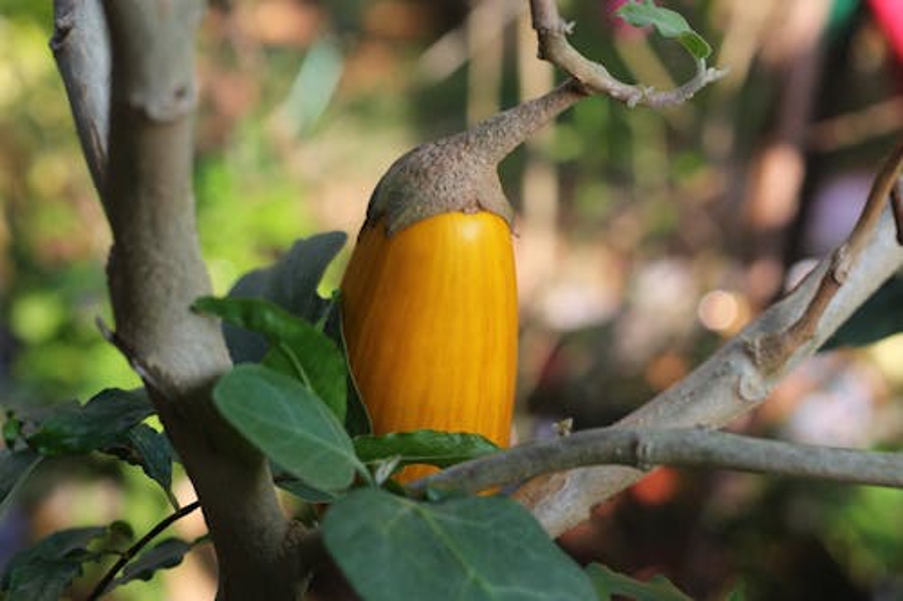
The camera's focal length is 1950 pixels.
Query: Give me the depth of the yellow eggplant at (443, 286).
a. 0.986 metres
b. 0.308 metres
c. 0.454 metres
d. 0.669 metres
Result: d
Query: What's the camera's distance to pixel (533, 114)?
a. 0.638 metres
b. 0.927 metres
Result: a
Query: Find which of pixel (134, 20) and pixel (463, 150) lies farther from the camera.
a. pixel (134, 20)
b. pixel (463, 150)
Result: b
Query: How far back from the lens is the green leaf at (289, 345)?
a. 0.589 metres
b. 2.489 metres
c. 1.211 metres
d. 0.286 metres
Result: a
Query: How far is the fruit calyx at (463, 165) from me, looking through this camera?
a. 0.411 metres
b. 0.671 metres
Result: b
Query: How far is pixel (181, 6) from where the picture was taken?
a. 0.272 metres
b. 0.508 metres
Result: b
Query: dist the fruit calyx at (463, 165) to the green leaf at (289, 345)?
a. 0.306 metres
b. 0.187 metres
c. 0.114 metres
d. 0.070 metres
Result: c
